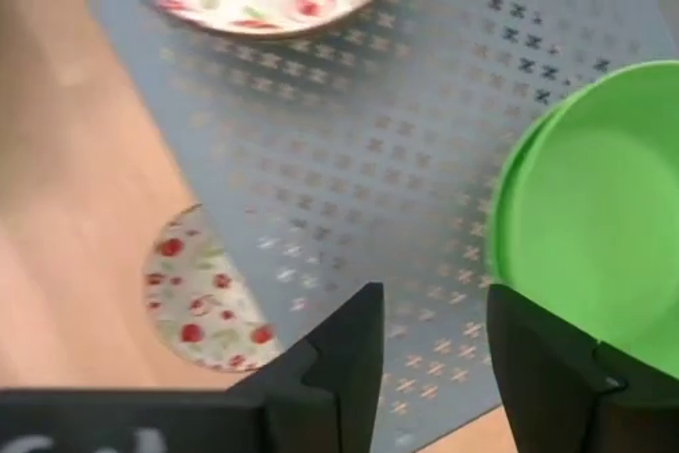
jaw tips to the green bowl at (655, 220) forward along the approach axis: 0.084m
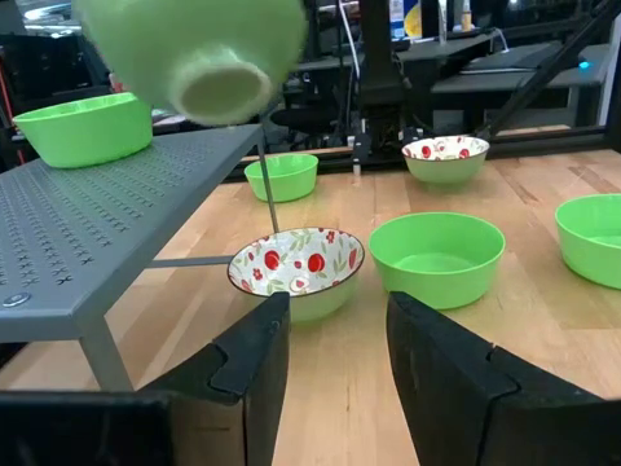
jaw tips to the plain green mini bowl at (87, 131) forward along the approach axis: 0.259m
